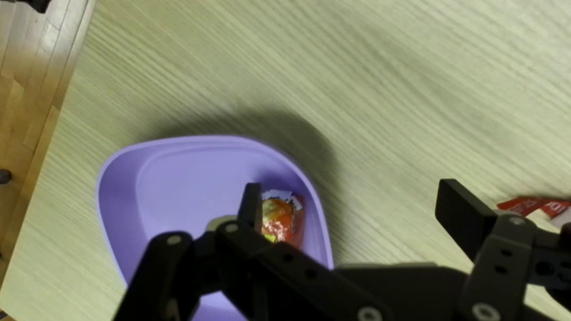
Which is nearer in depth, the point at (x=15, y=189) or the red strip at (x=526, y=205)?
That would be the red strip at (x=526, y=205).
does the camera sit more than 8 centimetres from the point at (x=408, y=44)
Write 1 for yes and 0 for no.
1
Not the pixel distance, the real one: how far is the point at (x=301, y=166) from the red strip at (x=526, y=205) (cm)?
roughly 14.0 centimetres
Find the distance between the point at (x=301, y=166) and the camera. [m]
It's roughly 0.232 metres from the lens.
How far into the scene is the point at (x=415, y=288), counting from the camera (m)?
The depth is 0.085 metres.
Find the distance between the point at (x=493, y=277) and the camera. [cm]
About 7.9 centimetres from the camera.
